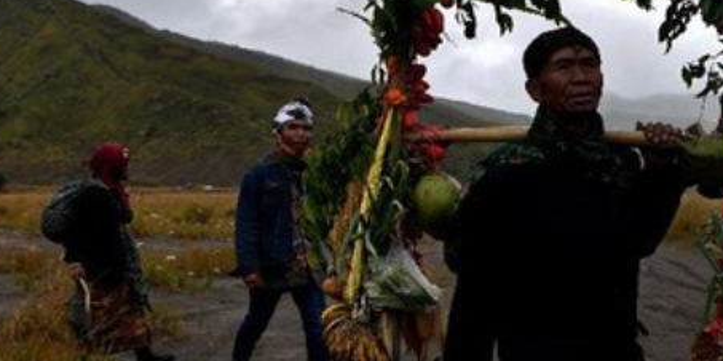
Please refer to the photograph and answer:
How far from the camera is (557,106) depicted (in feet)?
11.7

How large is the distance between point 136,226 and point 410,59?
20.4 meters

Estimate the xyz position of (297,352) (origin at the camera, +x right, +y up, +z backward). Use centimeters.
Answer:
(-60, -163, -933)

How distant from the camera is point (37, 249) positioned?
1898cm

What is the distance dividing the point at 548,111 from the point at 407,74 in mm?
779

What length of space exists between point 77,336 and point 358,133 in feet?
14.8

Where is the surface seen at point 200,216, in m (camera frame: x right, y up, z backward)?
(-4.37, -1.02, -27.65)

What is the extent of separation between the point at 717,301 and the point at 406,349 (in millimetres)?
1364

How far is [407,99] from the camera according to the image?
4.13 meters

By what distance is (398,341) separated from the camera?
4034mm

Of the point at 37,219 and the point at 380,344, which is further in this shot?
the point at 37,219

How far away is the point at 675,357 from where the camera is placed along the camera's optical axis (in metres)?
8.87

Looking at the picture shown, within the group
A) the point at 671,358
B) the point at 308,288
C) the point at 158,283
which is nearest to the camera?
the point at 308,288

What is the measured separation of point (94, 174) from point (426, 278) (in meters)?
4.80

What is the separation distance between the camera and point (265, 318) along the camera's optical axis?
23.7ft

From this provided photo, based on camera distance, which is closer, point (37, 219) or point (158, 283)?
point (158, 283)

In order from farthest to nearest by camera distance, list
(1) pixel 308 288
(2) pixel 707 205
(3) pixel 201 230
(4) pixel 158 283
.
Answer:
(2) pixel 707 205, (3) pixel 201 230, (4) pixel 158 283, (1) pixel 308 288

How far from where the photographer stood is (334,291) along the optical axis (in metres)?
4.08

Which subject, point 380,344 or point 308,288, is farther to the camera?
point 308,288

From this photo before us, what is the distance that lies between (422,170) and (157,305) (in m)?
8.29

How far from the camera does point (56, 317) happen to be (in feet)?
29.1

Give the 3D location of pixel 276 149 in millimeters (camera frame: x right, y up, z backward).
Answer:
(-598, 220, -7255)

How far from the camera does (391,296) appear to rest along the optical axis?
154 inches
